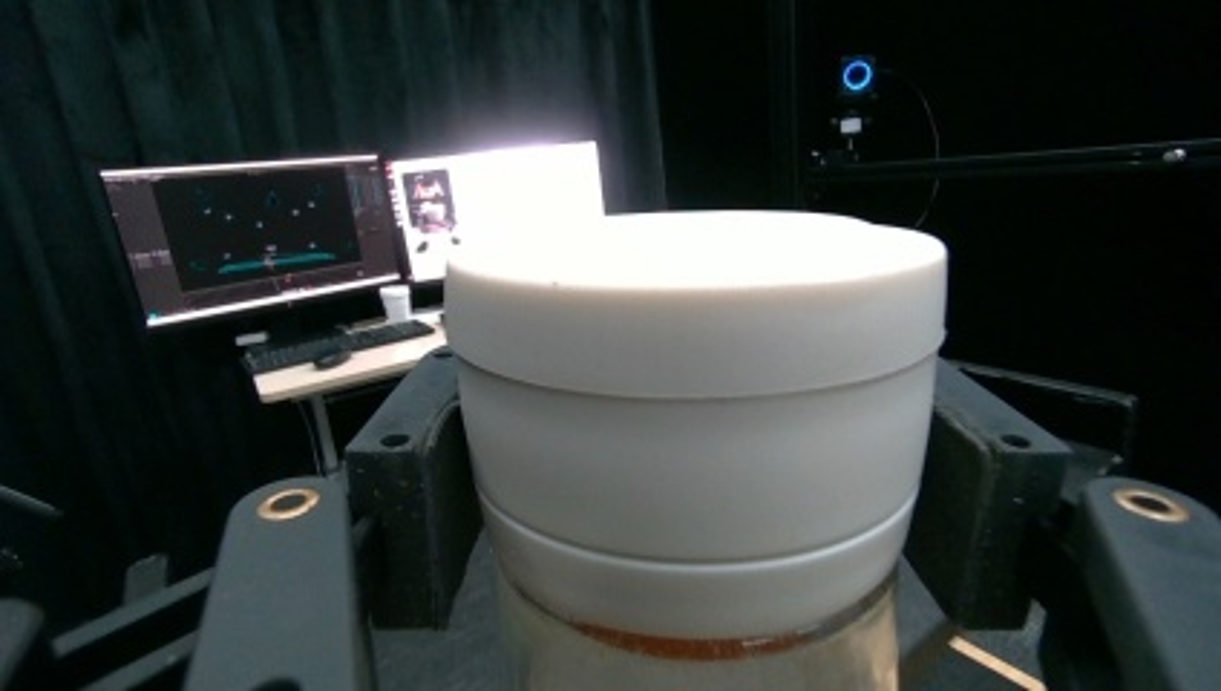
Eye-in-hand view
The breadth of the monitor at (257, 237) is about 0.36 m.
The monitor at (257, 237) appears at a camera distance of 1.54 m.
